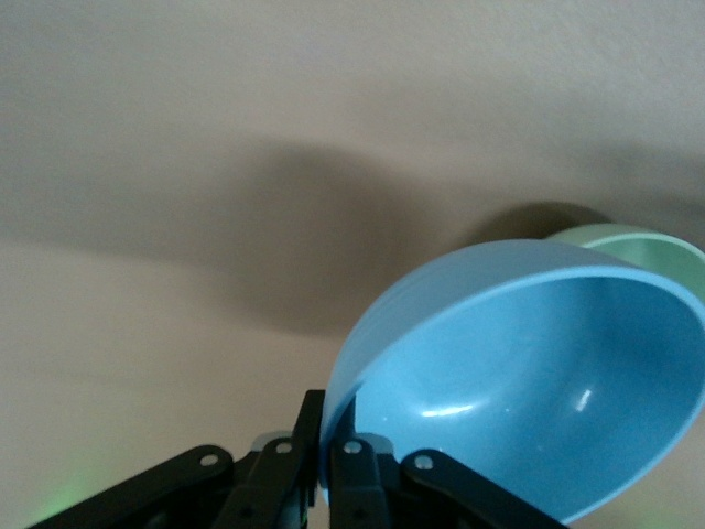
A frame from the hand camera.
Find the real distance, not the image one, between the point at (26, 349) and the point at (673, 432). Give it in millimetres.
Straight line: 397 millimeters.
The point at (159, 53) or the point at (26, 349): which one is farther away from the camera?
The point at (26, 349) is the more distant one.
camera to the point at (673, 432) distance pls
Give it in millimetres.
It's about 158 millimeters away.
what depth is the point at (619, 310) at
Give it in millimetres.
It's about 167 millimeters away.
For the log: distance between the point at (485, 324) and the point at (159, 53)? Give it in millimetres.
My estimate is 214 millimeters.
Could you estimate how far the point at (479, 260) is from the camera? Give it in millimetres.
About 133 millimeters.
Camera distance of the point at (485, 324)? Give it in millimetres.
Looks like 188 millimeters.
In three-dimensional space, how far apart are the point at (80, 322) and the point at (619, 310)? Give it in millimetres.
332 millimeters
